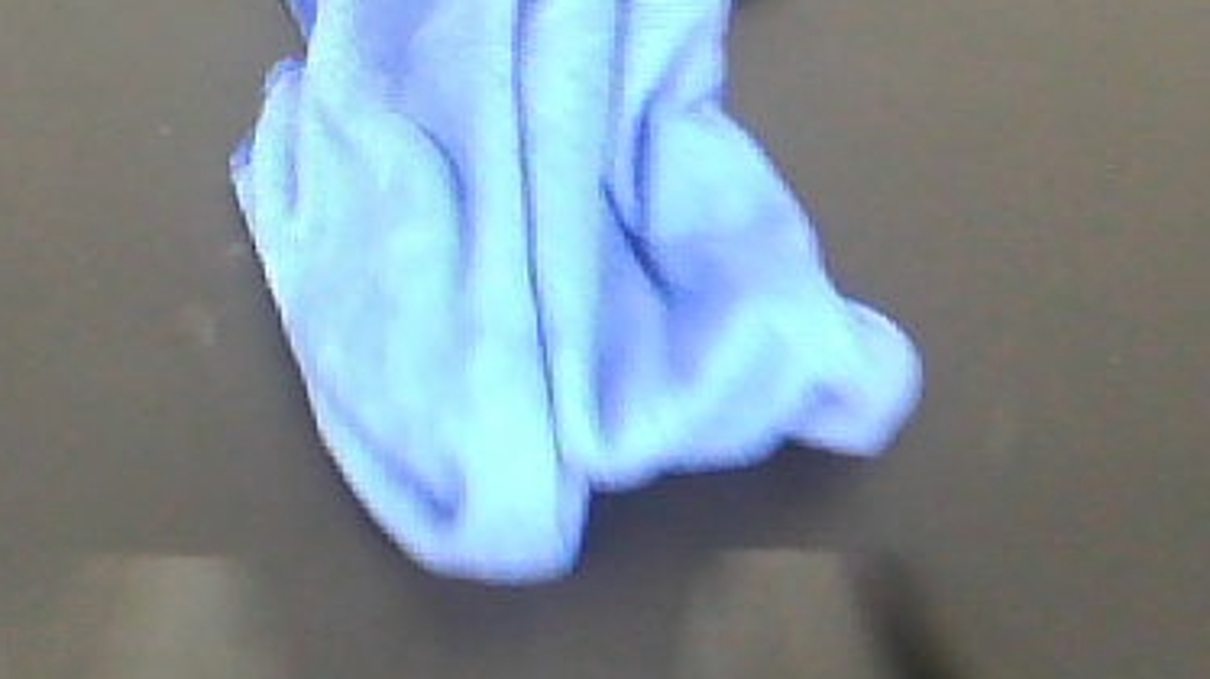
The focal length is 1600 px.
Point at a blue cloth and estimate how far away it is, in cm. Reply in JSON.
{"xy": [554, 292], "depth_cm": 30.4}
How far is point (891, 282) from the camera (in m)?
0.366
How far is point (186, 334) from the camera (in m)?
0.351
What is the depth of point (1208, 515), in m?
0.341
